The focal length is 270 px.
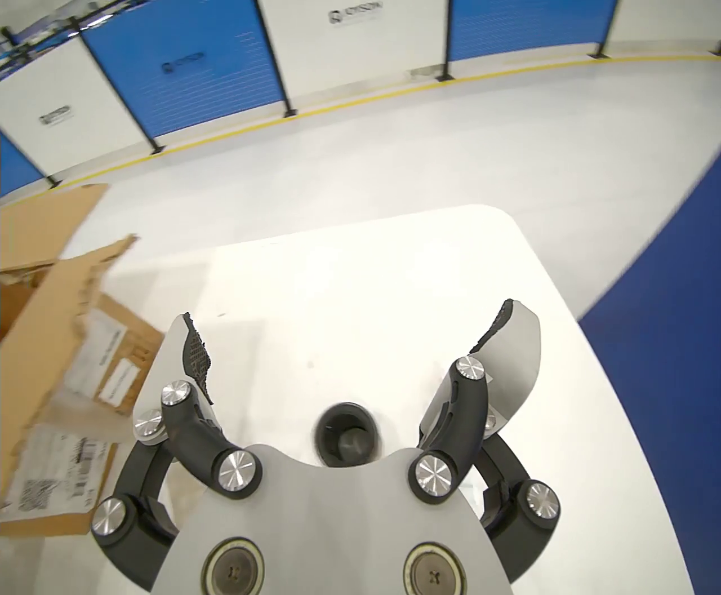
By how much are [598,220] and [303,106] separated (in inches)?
95.08

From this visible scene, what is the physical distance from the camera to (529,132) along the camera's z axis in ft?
5.356

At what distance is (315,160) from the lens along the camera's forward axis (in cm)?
189.5

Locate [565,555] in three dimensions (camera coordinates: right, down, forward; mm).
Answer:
(176, 204, 184)

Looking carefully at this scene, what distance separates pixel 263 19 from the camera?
1924 mm

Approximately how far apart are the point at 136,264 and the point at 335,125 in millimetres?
2148

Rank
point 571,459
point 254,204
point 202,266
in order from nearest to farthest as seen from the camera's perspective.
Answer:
point 571,459
point 202,266
point 254,204

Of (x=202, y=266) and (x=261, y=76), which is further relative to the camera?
(x=261, y=76)

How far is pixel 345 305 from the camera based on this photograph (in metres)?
0.359

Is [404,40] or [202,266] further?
[404,40]

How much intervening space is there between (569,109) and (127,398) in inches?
105.94

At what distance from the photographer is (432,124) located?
1902 mm

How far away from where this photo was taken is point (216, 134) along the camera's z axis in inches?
99.90

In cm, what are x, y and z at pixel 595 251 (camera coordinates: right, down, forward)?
(106.0, -16.9, 104.9)

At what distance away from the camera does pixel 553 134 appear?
1577 millimetres

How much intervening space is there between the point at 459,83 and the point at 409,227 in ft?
8.766

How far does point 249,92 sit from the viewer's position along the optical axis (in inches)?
90.98

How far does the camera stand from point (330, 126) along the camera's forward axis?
85.49 inches

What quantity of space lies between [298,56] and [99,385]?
2739 mm

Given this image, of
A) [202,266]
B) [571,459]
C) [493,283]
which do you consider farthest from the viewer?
[202,266]

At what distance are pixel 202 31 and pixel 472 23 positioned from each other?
2121 millimetres

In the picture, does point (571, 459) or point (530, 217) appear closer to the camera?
point (571, 459)

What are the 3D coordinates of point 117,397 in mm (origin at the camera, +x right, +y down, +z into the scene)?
(-246, 117, 295)
